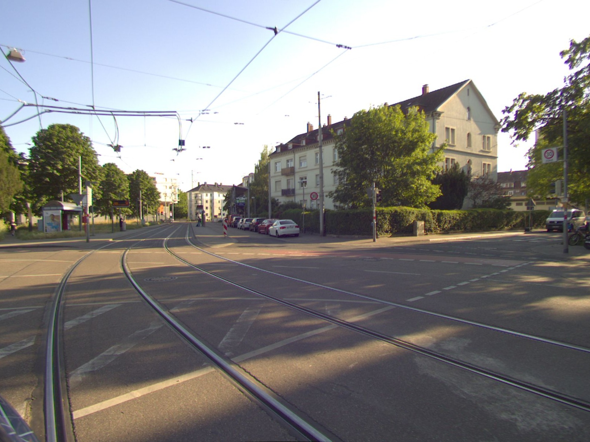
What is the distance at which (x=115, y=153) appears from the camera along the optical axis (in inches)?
796

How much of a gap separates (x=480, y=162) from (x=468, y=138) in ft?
12.2

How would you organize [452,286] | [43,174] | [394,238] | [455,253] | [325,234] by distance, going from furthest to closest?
1. [43,174]
2. [325,234]
3. [394,238]
4. [455,253]
5. [452,286]

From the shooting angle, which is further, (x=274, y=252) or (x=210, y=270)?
(x=274, y=252)

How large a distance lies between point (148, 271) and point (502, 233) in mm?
29802

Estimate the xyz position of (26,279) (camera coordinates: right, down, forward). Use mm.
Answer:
(-6820, 1431, 9200)

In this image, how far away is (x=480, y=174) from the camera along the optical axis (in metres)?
48.2

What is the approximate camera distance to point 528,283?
8144 millimetres

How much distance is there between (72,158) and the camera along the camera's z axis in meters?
44.6

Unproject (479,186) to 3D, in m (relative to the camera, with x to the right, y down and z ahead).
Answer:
(20.31, -3.75, 41.04)

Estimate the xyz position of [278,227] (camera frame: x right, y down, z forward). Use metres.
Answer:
(-1.29, 0.49, 28.83)

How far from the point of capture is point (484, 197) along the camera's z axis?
1571 inches

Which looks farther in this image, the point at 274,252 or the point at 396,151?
the point at 396,151

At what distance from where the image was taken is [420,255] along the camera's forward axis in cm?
1452

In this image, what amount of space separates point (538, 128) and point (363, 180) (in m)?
12.7

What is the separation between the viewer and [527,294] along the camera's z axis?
6.91 meters

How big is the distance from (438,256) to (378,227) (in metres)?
10.2

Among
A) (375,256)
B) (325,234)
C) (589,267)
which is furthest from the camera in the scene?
(325,234)

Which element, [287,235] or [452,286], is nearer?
[452,286]

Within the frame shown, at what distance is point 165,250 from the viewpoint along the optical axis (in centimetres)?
1791

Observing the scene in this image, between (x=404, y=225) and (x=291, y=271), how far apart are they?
681 inches

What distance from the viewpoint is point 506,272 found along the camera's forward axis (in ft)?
32.5

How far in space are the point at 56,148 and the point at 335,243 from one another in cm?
3907
